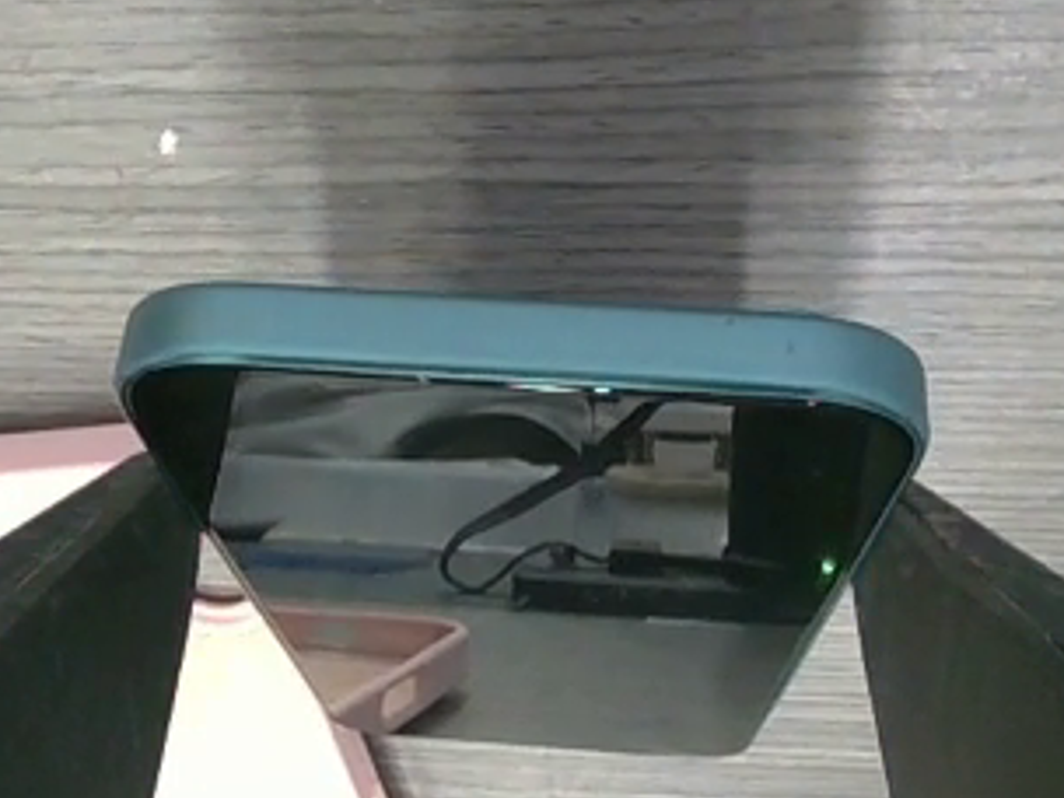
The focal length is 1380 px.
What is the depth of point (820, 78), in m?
0.17
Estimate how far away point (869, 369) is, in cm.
11.6
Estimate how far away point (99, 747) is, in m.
0.12
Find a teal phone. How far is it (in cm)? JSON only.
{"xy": [638, 495], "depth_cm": 13.1}
